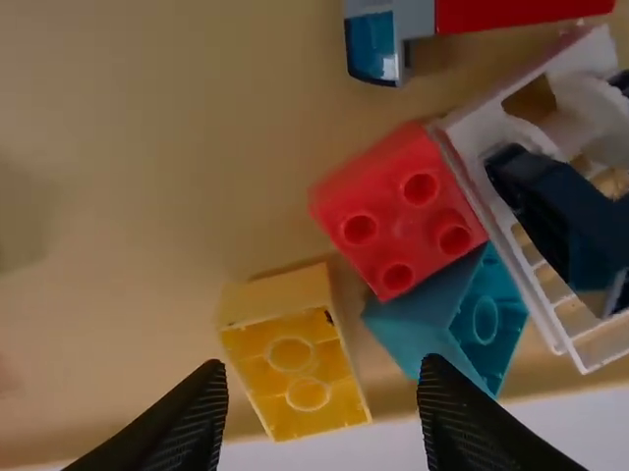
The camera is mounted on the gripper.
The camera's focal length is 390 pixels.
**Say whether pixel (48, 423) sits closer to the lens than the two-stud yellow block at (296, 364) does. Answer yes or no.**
no

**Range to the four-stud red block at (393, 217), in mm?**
92 mm

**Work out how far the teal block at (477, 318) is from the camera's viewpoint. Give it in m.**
0.105 m

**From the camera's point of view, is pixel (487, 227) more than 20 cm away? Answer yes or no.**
no

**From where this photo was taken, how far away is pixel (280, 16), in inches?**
3.5 in

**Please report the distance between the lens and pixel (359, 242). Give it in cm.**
9.2 cm

